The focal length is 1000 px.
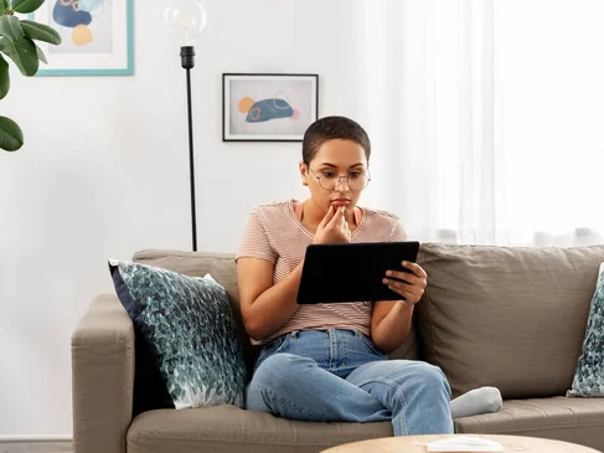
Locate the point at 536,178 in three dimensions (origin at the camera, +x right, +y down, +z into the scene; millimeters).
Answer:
(853, -176, 3630)

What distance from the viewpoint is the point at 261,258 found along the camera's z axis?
258 cm

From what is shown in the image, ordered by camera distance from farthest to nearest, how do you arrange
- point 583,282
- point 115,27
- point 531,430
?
point 115,27 → point 583,282 → point 531,430

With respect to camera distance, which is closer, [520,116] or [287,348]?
[287,348]

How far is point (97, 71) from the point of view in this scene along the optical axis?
11.7 feet

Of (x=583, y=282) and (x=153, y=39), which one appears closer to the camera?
(x=583, y=282)

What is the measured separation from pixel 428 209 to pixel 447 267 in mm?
759

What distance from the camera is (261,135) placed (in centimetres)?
362

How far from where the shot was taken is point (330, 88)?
3.64 meters

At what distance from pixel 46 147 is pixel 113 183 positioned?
267mm

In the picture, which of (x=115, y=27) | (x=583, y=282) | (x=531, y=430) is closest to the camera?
(x=531, y=430)

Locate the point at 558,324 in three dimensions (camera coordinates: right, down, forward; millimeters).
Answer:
(726, 277, 2819)

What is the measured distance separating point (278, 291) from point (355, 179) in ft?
1.16

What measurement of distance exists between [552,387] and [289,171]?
131cm

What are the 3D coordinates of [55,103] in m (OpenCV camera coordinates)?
(-0.88, -0.44, 3.58)

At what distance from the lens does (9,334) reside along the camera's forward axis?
3597 mm

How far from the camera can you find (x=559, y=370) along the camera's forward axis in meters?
2.77

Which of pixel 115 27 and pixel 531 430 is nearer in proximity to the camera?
pixel 531 430

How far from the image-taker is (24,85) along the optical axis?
3.58 m

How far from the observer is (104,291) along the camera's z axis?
142 inches

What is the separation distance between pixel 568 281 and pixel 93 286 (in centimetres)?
169

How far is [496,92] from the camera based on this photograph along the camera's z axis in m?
3.59

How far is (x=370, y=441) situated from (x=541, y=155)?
207cm
